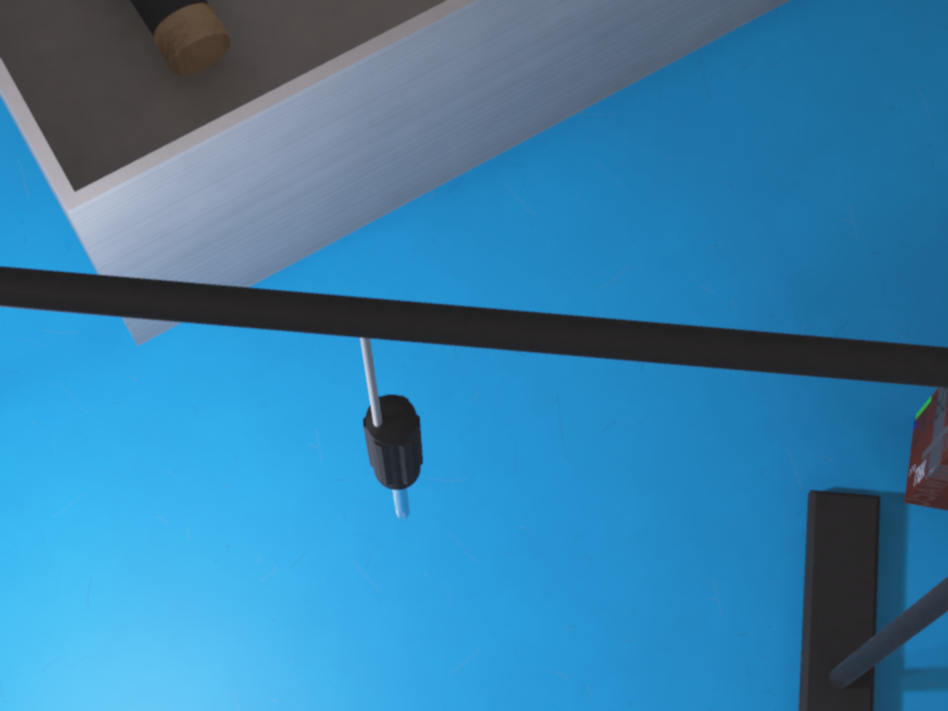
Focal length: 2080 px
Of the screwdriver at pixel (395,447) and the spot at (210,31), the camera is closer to the screwdriver at pixel (395,447).
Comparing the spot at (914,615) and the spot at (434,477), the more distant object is the spot at (434,477).
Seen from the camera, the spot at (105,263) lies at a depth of 818 millimetres.
